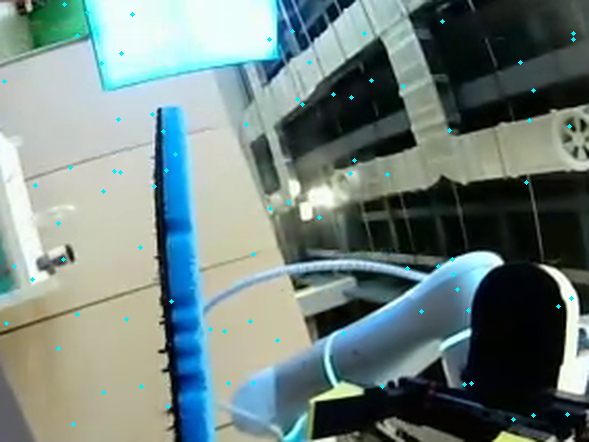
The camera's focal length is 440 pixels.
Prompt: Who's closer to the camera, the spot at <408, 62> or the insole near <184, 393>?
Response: The insole near <184, 393>.

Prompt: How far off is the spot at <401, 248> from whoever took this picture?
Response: ~6.14 m.

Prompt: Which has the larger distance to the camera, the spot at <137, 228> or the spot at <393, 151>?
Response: The spot at <393, 151>.

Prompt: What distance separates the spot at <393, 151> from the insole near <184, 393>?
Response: ~5.81 m.

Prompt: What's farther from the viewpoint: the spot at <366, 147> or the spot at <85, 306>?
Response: The spot at <366, 147>.

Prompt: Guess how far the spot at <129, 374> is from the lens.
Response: ~1.99 m.

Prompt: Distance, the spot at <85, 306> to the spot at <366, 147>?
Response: ~4.73 m.

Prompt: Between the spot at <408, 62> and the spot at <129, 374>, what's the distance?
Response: ~4.39 m.

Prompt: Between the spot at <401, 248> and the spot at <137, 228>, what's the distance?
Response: ~4.61 m.

